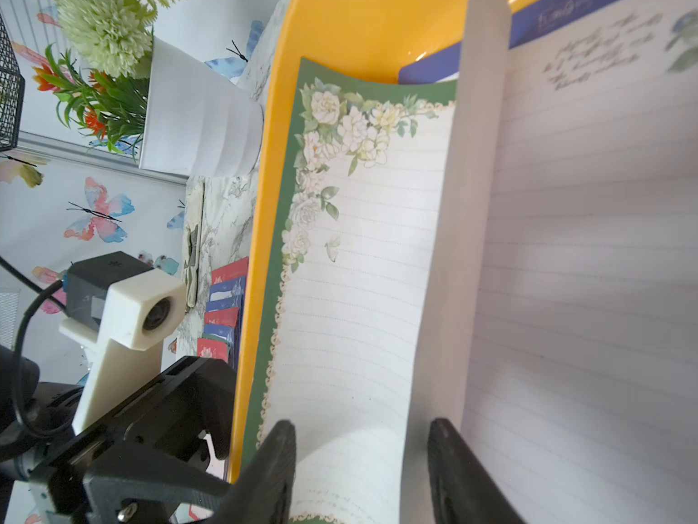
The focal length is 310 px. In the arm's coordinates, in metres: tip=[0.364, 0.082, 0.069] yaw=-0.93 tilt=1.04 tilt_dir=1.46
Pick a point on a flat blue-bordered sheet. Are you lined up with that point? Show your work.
Flat blue-bordered sheet: pixel (623, 277)
Going straight down, the gripper lands at: (457, 409)
Gap right in the image ≈ 0.060 m
Gap up in the image ≈ 0.047 m
Image right, in the arm's axes = (cos(yaw), sin(yaw)) = (cos(-0.93), sin(-0.93)) = (0.598, -0.802)
Image up, in the arm's axes = (-sin(yaw), cos(yaw)) = (0.802, 0.598)
Move = gap right × image right + gap up × image up = 0.060 × (0.598, -0.802) + 0.047 × (0.802, 0.598) = (0.074, -0.020) m
Goal = tip + move = (0.364, 0.082) + (0.074, -0.020) = (0.438, 0.062) m
Length of the move = √(0.074² + (-0.020)²) = 0.077 m
Lined up (within 0.02 m)? 0.077 ≥ 0.02, so no
